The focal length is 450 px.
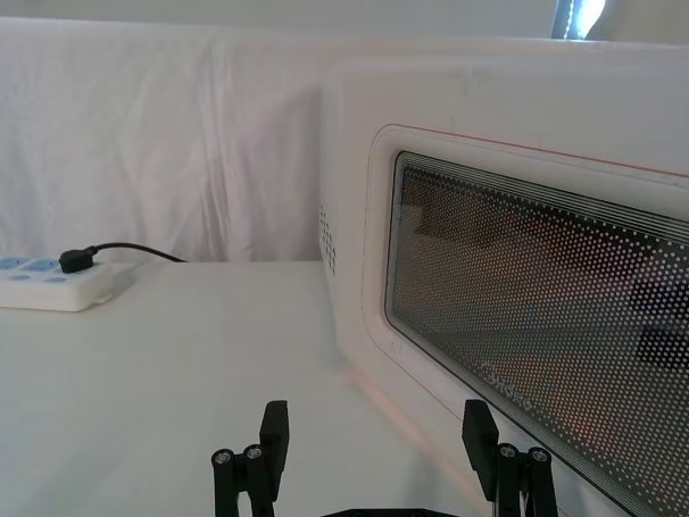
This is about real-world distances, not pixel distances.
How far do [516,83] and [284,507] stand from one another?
25.8 cm

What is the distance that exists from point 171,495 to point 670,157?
0.989ft

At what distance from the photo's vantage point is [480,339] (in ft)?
0.778

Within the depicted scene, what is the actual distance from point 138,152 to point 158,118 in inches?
2.19

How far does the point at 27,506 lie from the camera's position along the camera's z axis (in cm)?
26.1

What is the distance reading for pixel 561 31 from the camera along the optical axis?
0.842 m

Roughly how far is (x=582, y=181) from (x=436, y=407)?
161 mm

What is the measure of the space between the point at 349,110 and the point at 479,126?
0.406 feet

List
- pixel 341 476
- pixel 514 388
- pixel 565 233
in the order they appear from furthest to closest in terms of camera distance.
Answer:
1. pixel 341 476
2. pixel 514 388
3. pixel 565 233

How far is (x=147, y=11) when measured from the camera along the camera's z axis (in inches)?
28.88

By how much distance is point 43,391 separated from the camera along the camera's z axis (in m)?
0.356

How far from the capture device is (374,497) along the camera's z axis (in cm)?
27.3

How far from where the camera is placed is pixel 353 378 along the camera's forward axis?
384mm

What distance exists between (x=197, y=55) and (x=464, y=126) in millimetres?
488

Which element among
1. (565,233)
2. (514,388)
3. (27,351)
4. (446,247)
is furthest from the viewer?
(27,351)

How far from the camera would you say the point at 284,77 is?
23.98 inches

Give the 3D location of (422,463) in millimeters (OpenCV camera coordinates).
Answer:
(52, 137, 298)

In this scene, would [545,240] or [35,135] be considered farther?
[35,135]

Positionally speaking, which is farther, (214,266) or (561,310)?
(214,266)

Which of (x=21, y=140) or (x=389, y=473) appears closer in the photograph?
(x=389, y=473)

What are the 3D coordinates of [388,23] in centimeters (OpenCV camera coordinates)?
(7.9, -42.5, 81.0)

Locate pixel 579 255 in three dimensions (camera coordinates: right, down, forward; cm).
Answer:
(9.6, -0.1, 18.1)

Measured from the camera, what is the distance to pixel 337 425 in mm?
330
